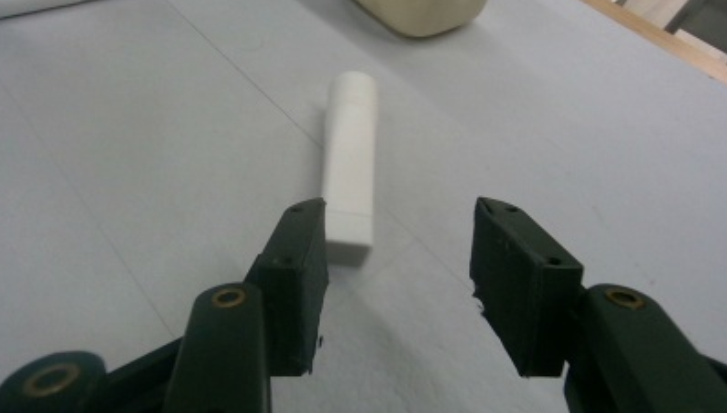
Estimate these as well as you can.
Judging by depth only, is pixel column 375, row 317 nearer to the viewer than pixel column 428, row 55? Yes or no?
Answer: Yes.
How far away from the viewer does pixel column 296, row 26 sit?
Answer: 23.7 centimeters.
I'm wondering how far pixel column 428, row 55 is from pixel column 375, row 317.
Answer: 17.1 centimeters.
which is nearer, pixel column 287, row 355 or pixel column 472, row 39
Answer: Pixel column 287, row 355.
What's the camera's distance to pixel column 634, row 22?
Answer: 38.6 centimeters.
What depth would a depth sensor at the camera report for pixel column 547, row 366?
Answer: 7.2 centimeters.
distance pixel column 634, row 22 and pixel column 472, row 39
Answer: 23.7 centimeters.
